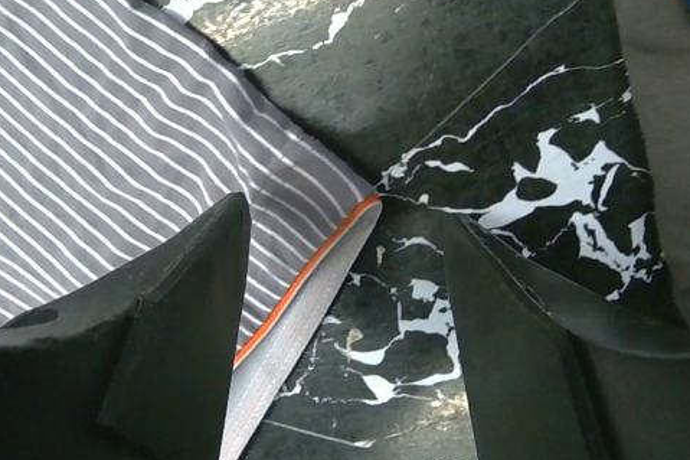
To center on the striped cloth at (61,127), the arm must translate left.
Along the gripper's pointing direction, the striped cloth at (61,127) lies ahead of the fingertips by 4.7 cm.
